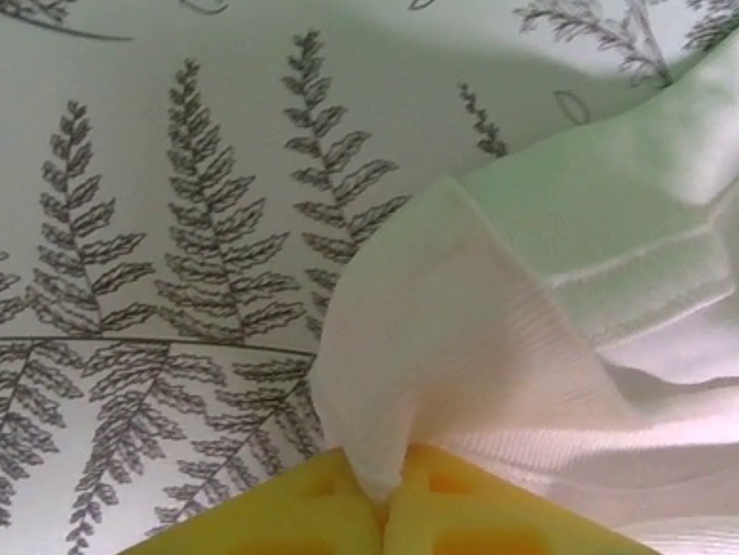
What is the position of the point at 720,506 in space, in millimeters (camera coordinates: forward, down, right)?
(136, 41, 63)

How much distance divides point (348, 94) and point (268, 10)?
0.060 feet

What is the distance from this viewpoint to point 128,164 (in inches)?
4.33

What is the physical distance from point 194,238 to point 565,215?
0.202ft

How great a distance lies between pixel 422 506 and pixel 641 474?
0.221 ft

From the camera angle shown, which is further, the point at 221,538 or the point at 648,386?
the point at 648,386

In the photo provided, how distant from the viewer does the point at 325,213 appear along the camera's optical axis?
4.76 inches

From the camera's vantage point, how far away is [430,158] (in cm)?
12.6

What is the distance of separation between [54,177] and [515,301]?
6.9 cm

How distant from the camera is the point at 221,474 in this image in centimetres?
12.0

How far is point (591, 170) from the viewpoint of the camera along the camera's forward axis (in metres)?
0.130

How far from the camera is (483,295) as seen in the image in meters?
0.102

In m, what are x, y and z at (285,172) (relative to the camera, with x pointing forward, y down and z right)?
(0.118, -0.017, -0.013)

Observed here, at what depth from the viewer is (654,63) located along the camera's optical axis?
13.9cm

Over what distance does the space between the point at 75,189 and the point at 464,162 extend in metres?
0.064

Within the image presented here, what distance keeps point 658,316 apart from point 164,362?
0.082 meters

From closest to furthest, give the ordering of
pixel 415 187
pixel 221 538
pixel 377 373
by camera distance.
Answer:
pixel 221 538
pixel 377 373
pixel 415 187

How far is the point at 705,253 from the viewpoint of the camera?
0.132 metres

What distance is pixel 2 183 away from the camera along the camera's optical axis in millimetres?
105

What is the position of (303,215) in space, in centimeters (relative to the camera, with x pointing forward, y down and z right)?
(12.0, -1.0, -1.1)

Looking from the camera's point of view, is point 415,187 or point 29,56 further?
point 415,187

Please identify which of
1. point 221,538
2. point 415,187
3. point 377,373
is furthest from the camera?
point 415,187

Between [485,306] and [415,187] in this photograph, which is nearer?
[485,306]
